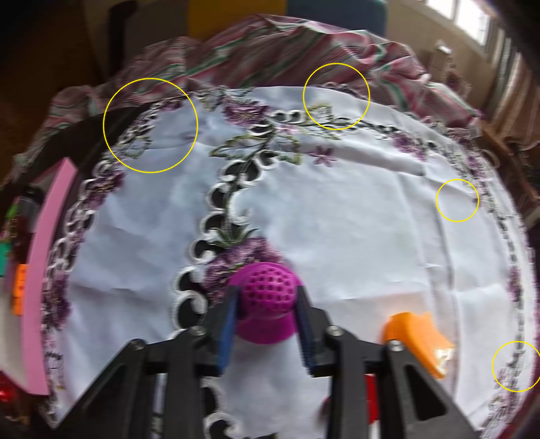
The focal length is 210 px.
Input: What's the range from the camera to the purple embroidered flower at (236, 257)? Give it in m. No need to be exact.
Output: ~0.15 metres
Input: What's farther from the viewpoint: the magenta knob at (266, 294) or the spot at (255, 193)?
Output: The spot at (255, 193)
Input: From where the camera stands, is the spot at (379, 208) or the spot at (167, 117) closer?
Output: The spot at (379, 208)
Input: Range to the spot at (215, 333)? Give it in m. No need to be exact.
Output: ~0.08 metres
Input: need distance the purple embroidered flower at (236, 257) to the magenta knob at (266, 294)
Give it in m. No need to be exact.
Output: ~0.06 metres
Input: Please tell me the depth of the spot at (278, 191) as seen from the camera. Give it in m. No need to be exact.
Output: ~0.18 metres
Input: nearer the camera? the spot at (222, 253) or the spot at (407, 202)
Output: The spot at (222, 253)
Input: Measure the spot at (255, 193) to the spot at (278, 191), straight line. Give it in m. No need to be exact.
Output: ~0.02 metres
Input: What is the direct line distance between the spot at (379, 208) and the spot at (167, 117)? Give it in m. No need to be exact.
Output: ~0.30 metres
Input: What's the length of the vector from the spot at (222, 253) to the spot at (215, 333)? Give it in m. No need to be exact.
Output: ~0.08 metres
